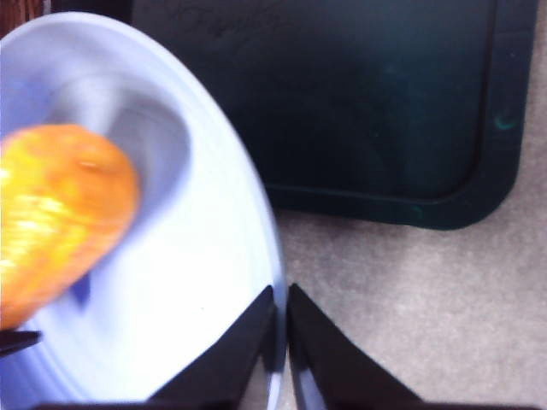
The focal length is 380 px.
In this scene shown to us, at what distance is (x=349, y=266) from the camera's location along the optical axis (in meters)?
0.172

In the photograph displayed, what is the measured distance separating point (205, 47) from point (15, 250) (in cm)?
13.3

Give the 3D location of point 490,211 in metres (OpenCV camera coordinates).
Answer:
(0.076, 0.003, 0.141)

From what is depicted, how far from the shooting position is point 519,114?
0.133 meters

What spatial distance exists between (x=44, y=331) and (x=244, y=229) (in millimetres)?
115

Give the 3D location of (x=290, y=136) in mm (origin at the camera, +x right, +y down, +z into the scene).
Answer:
(5, -32, 180)

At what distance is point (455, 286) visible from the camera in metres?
0.150

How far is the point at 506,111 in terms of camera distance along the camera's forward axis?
0.441 ft

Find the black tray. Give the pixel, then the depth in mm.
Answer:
(367, 102), 161 mm

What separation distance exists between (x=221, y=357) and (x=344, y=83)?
0.127 meters

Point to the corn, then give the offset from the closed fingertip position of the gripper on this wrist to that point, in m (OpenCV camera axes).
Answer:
[60, 214], offset (-0.070, -0.026, -0.001)

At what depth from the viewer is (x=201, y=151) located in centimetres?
12.6

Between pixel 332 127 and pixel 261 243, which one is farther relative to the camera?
pixel 332 127

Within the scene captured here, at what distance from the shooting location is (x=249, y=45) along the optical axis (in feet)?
0.618

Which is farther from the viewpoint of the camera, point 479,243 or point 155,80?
point 479,243

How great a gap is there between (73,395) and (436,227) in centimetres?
17.2

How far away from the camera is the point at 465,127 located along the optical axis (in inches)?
5.63

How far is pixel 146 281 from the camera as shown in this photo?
0.149 metres

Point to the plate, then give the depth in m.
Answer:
[214, 283], 0.133 m

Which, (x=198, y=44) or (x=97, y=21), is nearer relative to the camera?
(x=97, y=21)
